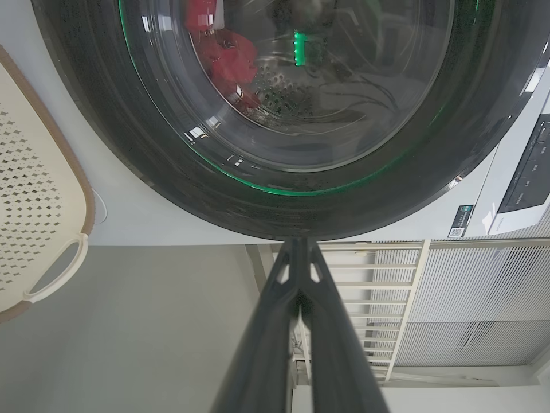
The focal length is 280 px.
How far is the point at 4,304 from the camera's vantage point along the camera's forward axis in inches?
12.88

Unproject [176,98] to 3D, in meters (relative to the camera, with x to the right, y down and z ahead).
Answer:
(-0.117, -0.126, 0.336)

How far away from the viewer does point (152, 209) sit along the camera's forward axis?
1.429 feet

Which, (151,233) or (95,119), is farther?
(151,233)

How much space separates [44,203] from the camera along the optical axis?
41.5cm

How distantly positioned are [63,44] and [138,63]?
0.065 meters

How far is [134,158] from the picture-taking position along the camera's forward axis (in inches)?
13.16

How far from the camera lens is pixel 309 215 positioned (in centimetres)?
36.7

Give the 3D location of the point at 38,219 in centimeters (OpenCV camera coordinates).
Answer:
(-33.9, 1.9, 41.8)

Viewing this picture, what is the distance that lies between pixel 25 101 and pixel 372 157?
43.3cm

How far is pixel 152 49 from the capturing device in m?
0.305

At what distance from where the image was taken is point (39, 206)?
0.415 metres

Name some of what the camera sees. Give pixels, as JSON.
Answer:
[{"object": "slatted wall", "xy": [505, 299]}]

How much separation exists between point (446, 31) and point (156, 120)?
12.61 inches

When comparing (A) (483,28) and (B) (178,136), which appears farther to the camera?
(B) (178,136)

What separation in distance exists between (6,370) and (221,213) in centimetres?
43.3

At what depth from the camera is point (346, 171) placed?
355mm
